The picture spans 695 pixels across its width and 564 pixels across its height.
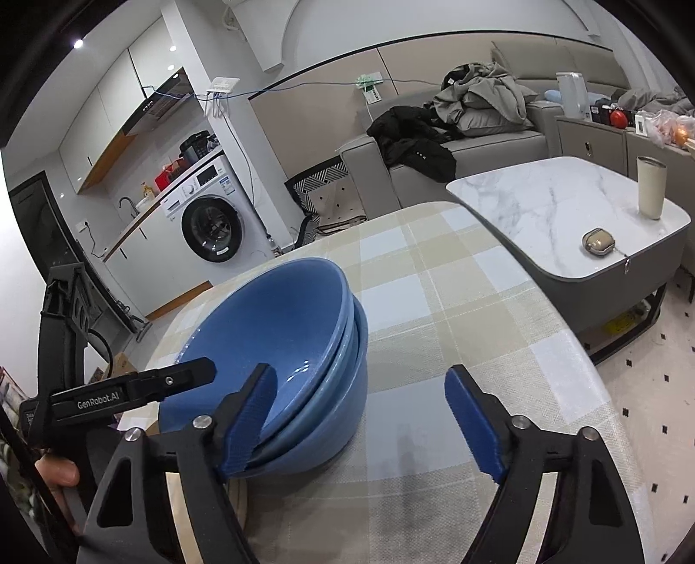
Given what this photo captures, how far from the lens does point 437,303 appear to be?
11.49 inches

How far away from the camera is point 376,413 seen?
21.7 centimetres

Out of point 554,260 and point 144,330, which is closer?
point 554,260

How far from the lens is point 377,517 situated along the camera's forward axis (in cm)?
13.9

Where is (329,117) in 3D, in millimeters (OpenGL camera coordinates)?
(-159, 1362, -1897)

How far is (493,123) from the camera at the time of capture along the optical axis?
129.4 centimetres

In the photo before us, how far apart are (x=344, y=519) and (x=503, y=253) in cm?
35.1

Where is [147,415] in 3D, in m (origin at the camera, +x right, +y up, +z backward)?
(-0.381, -0.240, -0.347)

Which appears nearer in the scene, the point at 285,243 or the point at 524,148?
the point at 524,148

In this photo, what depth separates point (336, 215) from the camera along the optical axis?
2.227 metres

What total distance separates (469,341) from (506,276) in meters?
0.107

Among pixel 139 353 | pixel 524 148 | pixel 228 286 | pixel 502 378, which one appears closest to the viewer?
pixel 502 378

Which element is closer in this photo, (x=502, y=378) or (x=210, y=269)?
(x=502, y=378)

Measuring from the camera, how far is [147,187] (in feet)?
6.870

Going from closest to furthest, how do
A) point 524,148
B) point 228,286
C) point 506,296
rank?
point 506,296, point 228,286, point 524,148

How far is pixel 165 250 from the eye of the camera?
1.940 m

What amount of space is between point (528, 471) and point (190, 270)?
8.149 feet

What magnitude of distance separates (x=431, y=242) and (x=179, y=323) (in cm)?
58.8

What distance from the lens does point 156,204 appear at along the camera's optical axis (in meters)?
1.694

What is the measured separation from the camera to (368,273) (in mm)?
402

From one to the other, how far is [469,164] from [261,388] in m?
1.593

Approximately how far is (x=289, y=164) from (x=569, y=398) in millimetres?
2394

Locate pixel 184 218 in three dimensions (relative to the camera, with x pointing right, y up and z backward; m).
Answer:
(-1.207, 0.484, -1.666)
